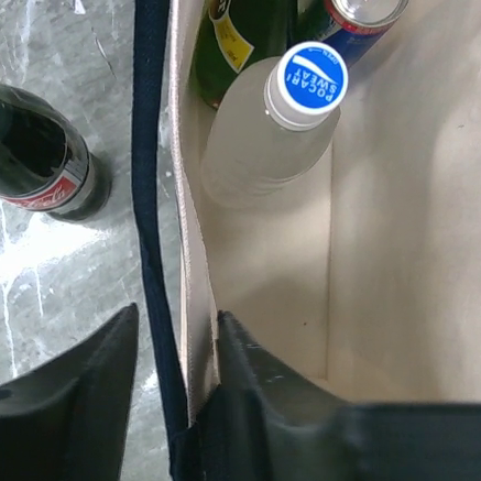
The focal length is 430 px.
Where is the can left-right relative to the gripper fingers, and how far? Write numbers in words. Nine centimetres right
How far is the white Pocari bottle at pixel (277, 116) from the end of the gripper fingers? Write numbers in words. Nine centimetres
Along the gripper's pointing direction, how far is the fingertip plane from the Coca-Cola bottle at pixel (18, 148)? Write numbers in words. Eight centimetres
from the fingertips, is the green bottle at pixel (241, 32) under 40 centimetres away Yep
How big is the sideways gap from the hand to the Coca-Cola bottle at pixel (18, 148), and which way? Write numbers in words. Seven centimetres left
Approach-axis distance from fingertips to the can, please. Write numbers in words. Nineteen centimetres
